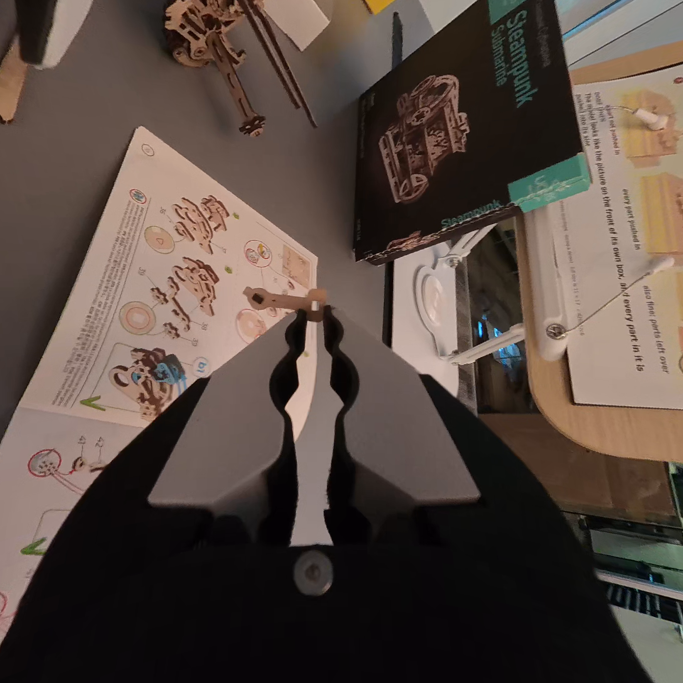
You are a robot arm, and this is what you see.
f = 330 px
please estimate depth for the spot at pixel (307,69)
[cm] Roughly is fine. roughly 30cm
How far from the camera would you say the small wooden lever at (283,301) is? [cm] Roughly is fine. roughly 14cm
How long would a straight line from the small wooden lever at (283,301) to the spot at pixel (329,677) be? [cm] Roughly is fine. roughly 12cm
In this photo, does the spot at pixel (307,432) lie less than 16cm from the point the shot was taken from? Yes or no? no
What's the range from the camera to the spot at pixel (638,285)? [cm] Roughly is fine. roughly 25cm
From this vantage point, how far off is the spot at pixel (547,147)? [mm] roughly 217mm
